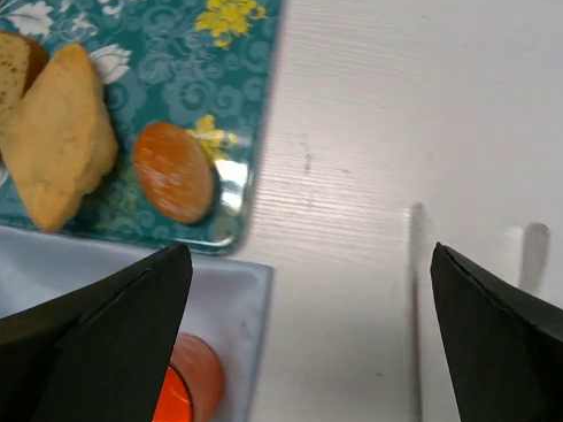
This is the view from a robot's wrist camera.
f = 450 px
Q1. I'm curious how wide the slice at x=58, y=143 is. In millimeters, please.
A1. 83 mm

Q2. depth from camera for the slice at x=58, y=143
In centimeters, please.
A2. 34.6 cm

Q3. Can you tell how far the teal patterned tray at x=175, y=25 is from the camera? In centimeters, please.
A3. 40.6 cm

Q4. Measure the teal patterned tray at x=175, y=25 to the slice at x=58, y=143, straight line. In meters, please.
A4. 0.147 m

